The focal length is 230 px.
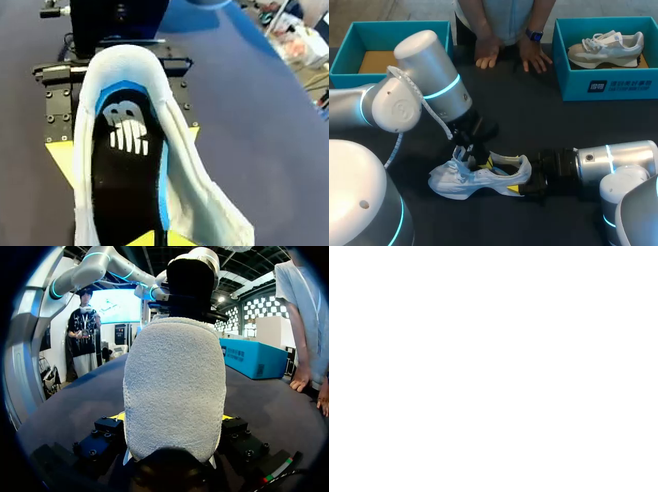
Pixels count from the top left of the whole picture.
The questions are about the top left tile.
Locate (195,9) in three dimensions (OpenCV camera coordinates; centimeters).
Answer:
(6.0, -22.1, 39.9)

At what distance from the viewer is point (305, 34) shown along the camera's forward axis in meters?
1.78

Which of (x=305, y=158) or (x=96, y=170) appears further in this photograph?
(x=305, y=158)

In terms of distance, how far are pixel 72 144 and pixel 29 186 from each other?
8.2cm

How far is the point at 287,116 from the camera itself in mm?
291

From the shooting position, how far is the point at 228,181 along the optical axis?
219mm

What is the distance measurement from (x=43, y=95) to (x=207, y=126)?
0.626 ft

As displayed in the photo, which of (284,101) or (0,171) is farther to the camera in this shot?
(284,101)

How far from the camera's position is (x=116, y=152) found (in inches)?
6.15

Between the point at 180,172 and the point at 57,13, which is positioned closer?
the point at 180,172

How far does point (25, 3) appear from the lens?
339mm

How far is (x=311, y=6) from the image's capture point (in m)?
2.00

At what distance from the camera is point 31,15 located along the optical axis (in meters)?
0.32

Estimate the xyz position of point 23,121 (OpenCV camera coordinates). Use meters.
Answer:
(-0.151, -0.005, 0.211)

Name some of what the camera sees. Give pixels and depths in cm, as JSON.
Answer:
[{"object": "black insole", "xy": [125, 162], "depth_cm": 15.4}]

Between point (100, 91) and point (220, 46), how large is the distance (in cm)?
27.2

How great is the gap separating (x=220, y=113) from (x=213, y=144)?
0.04 meters

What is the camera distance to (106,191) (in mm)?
145
